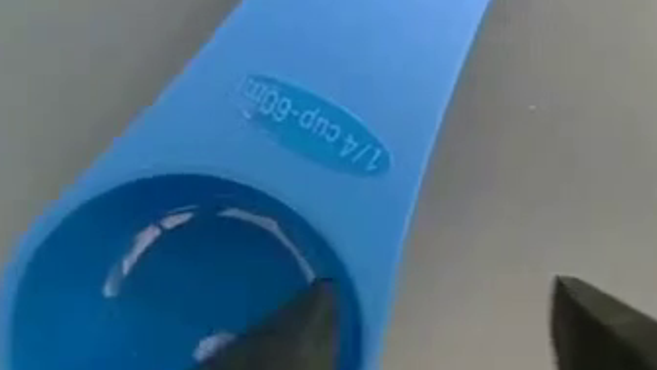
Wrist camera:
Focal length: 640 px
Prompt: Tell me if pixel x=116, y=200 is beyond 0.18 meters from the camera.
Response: No

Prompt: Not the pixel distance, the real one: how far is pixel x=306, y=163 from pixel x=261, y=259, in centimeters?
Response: In the real scene, pixel x=306, y=163 and pixel x=261, y=259 are separated by 2.2 centimeters, point to point.

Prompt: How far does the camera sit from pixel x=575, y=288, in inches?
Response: Pixel x=575, y=288 lies at roughly 3.8 inches from the camera.

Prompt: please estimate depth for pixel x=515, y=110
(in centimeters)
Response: From where the picture was taken, pixel x=515, y=110 is about 12.8 centimeters away.

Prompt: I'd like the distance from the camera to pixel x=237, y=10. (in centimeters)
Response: Pixel x=237, y=10 appears at a camera distance of 10.8 centimeters.

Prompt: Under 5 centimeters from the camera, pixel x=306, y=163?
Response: No

